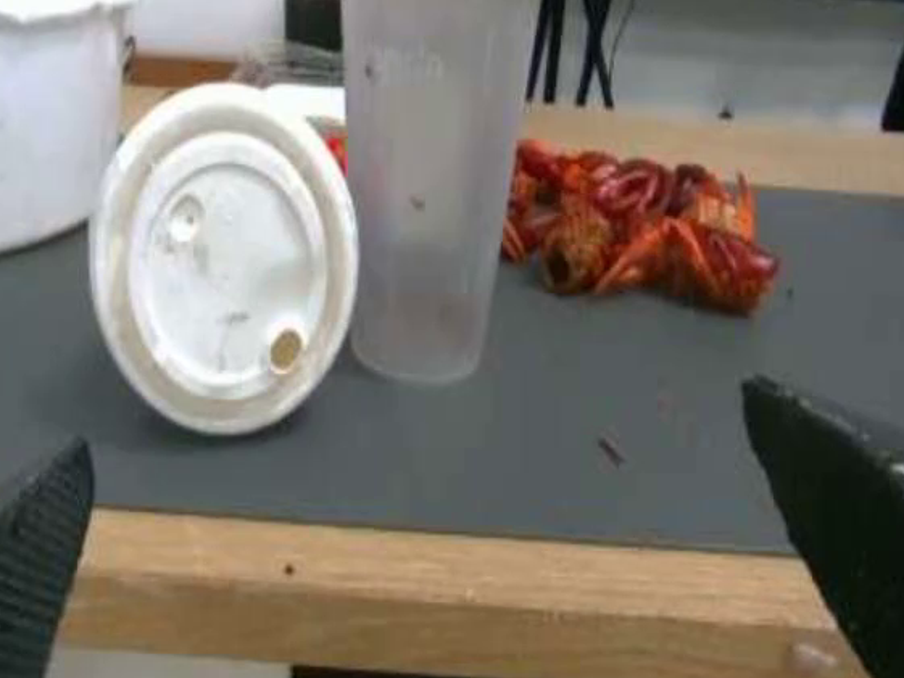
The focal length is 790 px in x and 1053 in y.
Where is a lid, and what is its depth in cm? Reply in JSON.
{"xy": [221, 234], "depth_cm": 26.0}
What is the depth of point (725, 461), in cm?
28.4
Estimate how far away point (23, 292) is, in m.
0.378
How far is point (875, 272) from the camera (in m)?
0.439
